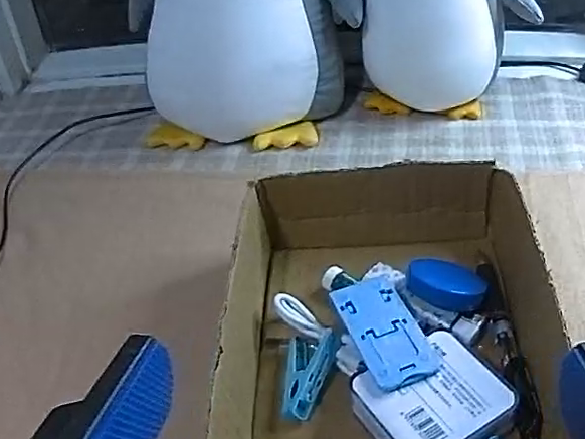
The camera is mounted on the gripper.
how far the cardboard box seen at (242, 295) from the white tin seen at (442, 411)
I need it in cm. About 13.2 cm.
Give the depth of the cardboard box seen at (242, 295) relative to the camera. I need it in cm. About 34.7 cm.
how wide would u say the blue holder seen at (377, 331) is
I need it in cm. About 3.9 cm.
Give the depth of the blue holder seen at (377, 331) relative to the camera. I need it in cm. About 33.5 cm.
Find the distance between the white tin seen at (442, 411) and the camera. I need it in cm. About 29.4 cm.
